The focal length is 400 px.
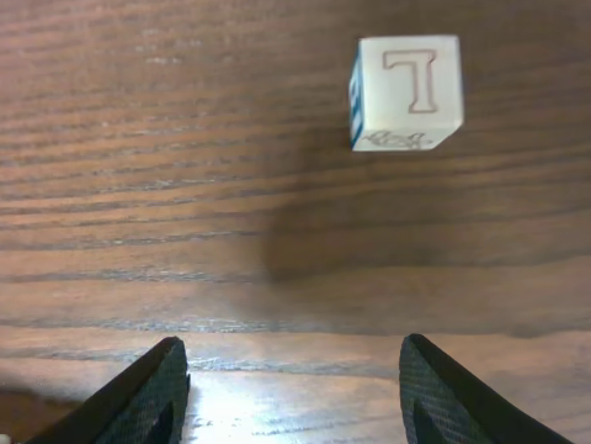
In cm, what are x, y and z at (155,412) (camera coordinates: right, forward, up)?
(-2.8, 7.8, -3.8)

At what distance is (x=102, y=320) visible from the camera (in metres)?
0.15

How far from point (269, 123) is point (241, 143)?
1.3 centimetres

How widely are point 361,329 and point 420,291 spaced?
0.03 metres

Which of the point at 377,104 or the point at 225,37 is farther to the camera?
the point at 225,37

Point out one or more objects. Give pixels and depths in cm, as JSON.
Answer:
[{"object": "pale cube", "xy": [409, 91], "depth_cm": 12.2}]

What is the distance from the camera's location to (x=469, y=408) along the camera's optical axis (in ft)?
0.20

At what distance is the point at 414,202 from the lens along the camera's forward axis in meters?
0.15

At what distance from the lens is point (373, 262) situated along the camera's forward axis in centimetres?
14.8

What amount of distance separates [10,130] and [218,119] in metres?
0.08

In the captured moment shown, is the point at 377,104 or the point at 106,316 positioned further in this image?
the point at 106,316

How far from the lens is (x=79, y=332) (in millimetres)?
147

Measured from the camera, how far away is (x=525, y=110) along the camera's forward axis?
15.3cm

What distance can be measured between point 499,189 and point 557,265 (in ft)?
0.11

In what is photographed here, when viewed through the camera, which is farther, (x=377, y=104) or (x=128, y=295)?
(x=128, y=295)

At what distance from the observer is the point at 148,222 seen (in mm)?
150

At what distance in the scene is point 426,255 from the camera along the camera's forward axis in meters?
0.15

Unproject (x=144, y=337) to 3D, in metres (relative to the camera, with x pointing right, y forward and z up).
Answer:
(-0.056, 0.147, -0.043)
